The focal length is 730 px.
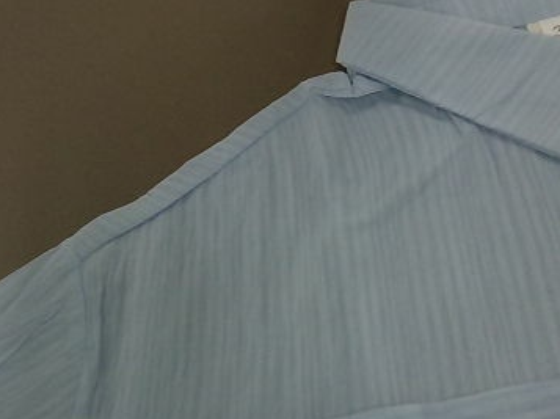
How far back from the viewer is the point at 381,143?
331 mm

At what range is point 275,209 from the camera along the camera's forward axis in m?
0.33

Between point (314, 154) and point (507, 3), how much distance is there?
0.12 m

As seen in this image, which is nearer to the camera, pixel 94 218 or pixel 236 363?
pixel 236 363

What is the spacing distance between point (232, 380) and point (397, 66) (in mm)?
166

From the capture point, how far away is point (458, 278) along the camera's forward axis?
29.2 cm

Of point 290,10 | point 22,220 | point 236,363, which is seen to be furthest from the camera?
point 290,10

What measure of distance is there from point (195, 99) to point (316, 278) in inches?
4.84

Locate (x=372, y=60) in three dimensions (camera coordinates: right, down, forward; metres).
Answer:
(0.045, -0.073, 0.355)

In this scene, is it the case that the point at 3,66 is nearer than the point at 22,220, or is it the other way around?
the point at 22,220

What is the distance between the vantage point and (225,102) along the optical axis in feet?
1.20

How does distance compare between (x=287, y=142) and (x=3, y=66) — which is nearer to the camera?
(x=287, y=142)

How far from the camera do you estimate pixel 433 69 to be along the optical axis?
34.3 centimetres

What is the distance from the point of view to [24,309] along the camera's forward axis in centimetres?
33.4

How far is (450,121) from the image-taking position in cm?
32.8

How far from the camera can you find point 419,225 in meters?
0.31

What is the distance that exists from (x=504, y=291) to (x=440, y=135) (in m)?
0.08

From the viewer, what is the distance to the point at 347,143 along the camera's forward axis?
0.34 meters

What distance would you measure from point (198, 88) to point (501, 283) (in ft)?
0.59

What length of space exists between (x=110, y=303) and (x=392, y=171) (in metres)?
0.14

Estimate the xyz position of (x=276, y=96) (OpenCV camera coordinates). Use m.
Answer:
(-0.002, -0.056, 0.359)

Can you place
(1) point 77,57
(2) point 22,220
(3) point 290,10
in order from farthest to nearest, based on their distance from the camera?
(1) point 77,57, (3) point 290,10, (2) point 22,220

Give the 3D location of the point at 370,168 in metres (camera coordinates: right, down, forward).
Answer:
(0.040, -0.018, 0.326)
